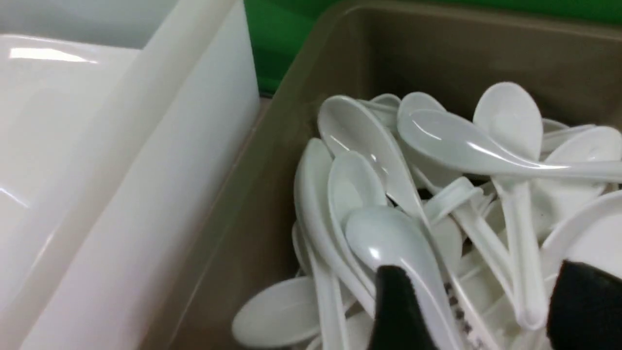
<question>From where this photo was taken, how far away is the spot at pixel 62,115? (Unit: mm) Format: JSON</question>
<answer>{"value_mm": 330}</answer>
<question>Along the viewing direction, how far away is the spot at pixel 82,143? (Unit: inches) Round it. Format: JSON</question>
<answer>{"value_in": 8}</answer>
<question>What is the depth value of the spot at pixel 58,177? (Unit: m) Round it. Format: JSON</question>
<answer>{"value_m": 0.19}</answer>
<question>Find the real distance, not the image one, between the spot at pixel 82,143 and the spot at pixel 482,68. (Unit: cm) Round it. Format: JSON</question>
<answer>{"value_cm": 22}</answer>
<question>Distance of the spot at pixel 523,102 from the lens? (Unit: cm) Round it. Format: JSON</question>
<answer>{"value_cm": 25}</answer>
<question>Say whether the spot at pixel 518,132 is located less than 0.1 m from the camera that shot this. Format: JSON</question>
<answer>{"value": false}</answer>
